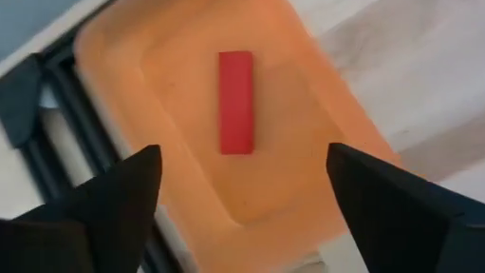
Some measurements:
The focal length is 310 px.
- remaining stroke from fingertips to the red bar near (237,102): 0.119 m
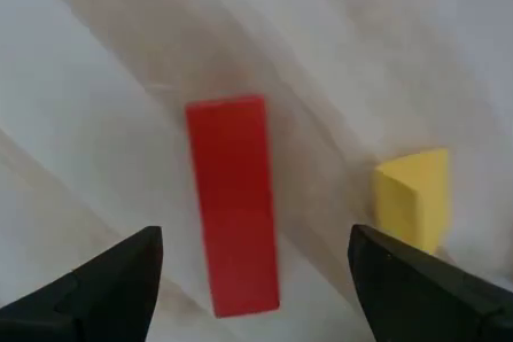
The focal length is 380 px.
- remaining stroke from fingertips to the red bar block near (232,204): 0.018 m
